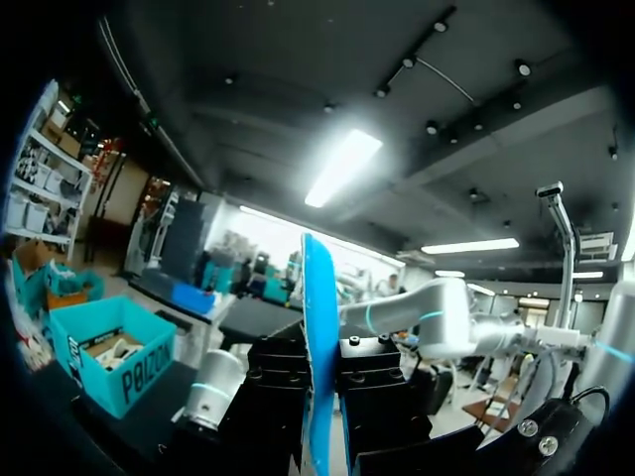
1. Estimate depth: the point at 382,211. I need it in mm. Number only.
5046
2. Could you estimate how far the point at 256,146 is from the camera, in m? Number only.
3.828
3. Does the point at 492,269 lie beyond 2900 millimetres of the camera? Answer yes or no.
Yes
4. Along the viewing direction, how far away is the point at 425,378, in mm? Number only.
1630
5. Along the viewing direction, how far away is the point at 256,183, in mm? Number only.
5848
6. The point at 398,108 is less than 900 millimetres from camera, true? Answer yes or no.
No
